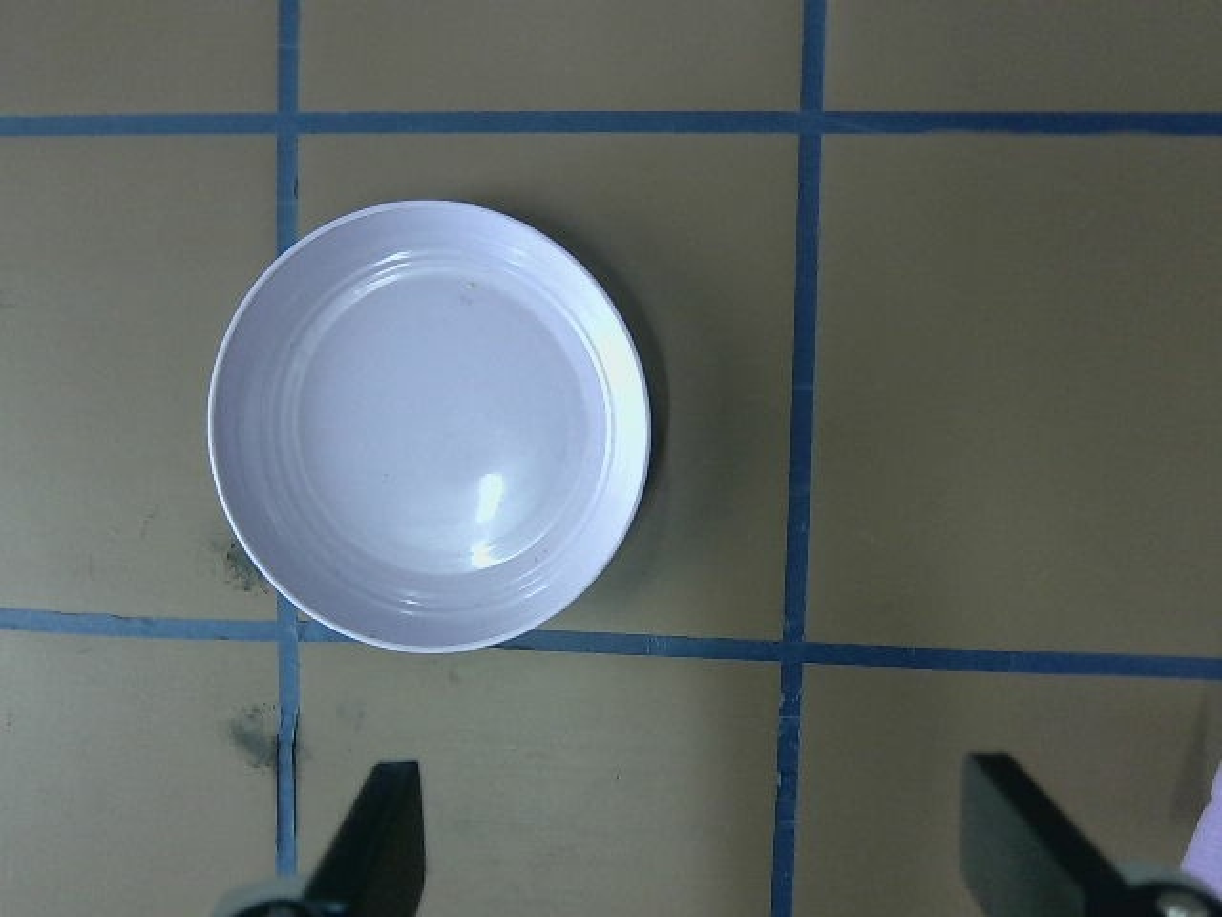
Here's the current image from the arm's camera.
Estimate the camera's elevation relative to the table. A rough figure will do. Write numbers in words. sixteen inches
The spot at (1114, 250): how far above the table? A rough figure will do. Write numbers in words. zero inches
